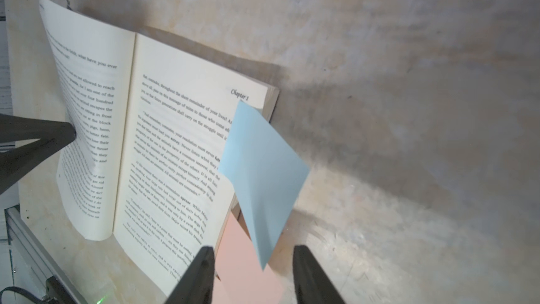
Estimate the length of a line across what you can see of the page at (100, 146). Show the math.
Actual span: about 21.8 cm
Edge pixels: (87, 17), (109, 236)
Span in pixels = sqrt((109 - 87)^2 + (236 - 17)^2) = 220 px
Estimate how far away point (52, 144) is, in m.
0.212
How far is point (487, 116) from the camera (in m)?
0.093
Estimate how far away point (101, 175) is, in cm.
21.2
